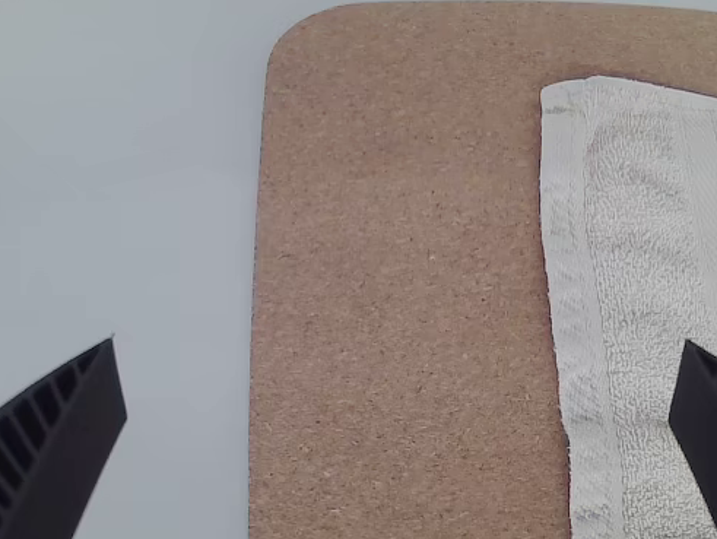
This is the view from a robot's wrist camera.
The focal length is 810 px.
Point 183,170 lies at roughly 0.32 meters from the camera.
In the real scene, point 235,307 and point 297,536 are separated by 0.09 meters, point to point.
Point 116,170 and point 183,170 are 0.03 meters apart.
